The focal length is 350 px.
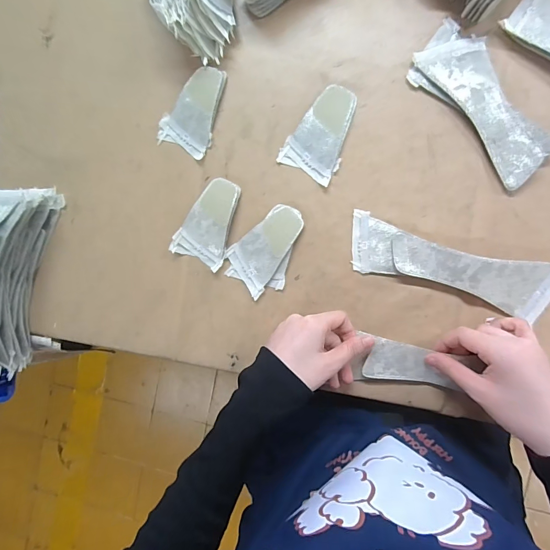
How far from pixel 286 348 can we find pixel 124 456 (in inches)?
44.78

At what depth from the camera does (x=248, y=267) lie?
38.7 cm

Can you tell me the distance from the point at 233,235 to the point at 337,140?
14.9 cm

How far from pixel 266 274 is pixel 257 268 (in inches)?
0.44

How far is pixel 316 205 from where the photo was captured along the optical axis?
38.1cm

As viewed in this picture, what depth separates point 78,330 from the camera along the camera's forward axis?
0.425 m

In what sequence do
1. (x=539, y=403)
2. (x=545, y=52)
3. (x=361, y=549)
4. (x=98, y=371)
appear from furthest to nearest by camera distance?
1. (x=98, y=371)
2. (x=545, y=52)
3. (x=539, y=403)
4. (x=361, y=549)

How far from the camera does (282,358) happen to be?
1.066 ft

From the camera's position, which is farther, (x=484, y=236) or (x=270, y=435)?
(x=270, y=435)

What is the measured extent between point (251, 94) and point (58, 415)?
122.0 cm

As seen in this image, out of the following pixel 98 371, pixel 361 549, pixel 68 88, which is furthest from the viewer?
pixel 98 371

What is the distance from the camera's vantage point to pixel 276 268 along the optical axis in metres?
0.381

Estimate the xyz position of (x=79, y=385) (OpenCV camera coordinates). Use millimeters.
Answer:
(-640, 364, 1160)

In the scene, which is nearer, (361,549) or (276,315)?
(361,549)

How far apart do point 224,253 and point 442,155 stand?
9.82 inches

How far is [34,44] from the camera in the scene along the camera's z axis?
1.408ft

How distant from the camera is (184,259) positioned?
0.405 metres

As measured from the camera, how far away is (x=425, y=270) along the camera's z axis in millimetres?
355

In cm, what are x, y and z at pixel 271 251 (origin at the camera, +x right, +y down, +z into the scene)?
(-0.4, -2.5, 37.8)

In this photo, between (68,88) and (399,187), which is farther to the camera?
(68,88)

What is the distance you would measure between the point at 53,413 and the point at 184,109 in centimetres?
117.0

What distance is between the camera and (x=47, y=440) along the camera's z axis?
1166 millimetres

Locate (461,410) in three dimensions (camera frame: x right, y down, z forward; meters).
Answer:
(0.192, 0.139, 0.363)
